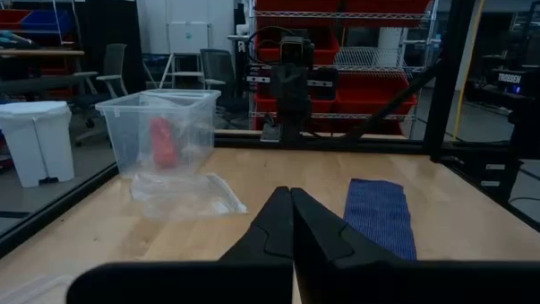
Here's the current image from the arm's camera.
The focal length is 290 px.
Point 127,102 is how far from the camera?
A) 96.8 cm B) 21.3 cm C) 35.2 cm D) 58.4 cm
D)

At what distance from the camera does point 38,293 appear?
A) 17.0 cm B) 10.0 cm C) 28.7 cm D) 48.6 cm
C)

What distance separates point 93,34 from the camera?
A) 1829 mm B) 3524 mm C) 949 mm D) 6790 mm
B)

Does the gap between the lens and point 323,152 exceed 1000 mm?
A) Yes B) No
B)

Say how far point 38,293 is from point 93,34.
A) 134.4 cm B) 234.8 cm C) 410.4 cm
C)

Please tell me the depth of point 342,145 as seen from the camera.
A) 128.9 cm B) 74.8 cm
B)

